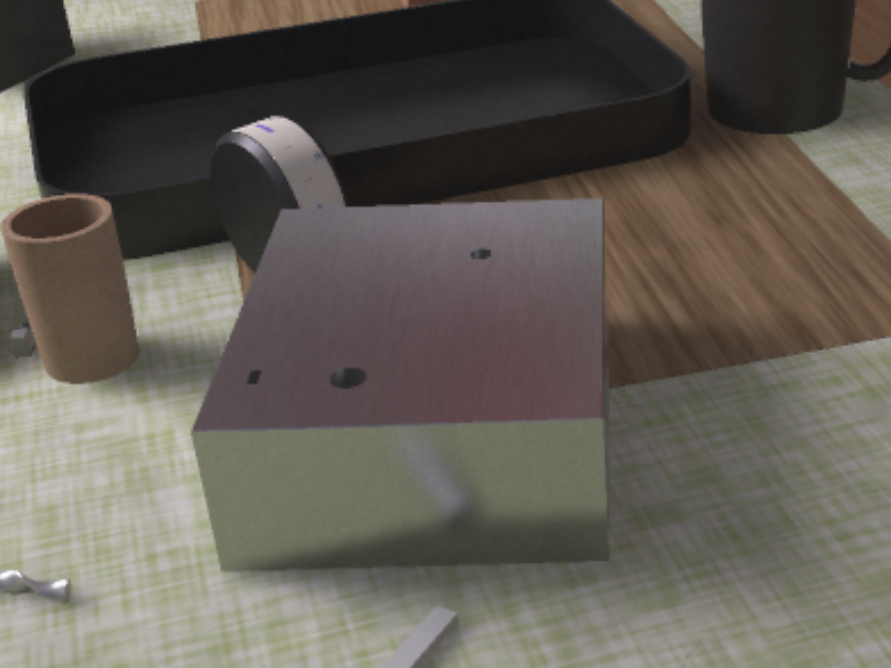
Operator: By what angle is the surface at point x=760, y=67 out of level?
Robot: Roughly 86°
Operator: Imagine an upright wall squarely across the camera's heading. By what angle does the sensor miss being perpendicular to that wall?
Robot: Roughly 60°
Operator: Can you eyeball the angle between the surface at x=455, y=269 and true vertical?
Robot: Roughly 90°
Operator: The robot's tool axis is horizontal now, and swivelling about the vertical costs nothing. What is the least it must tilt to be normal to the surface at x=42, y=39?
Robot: Roughly 0°
